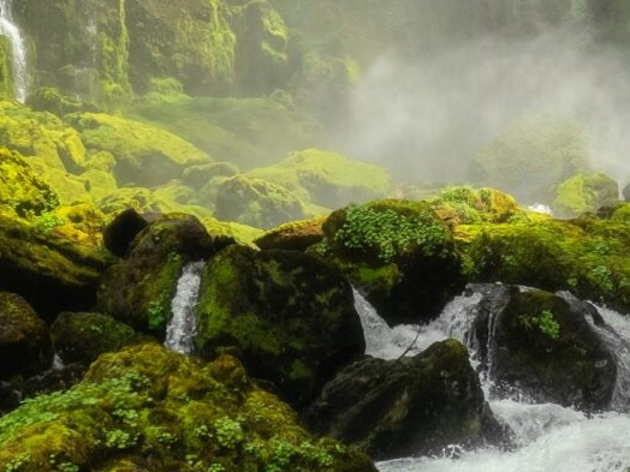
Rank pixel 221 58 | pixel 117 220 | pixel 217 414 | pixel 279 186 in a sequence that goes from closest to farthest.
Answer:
pixel 217 414
pixel 117 220
pixel 279 186
pixel 221 58

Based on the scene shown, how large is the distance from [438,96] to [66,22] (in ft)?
76.0

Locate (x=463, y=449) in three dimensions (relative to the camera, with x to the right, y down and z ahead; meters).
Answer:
(1.91, 2.75, 10.98)

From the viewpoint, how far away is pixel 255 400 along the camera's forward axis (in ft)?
30.6

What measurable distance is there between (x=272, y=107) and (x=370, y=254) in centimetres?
3628

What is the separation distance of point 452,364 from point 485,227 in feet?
21.7

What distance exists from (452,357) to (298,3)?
4807 centimetres

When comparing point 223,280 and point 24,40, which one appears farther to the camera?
point 24,40

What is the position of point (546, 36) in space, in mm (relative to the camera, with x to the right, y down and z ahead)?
(14426, -12441, 52722)

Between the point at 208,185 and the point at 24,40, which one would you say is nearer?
the point at 208,185

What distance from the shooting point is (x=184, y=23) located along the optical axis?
49.6 metres

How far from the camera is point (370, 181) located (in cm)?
4164

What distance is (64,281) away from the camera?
13.5m

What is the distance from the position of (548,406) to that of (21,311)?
24.5 ft

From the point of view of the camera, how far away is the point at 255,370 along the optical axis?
1183cm

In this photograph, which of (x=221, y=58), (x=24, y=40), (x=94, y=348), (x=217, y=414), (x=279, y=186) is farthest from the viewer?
(x=221, y=58)

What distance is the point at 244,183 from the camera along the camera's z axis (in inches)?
1405

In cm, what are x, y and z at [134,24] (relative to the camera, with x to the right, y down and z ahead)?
(-1022, -1198, 4842)

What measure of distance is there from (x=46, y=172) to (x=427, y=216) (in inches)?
822

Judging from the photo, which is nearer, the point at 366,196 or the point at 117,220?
the point at 117,220

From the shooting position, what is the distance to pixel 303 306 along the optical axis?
1240cm

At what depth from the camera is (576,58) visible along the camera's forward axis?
167ft

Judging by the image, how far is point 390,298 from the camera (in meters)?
14.3
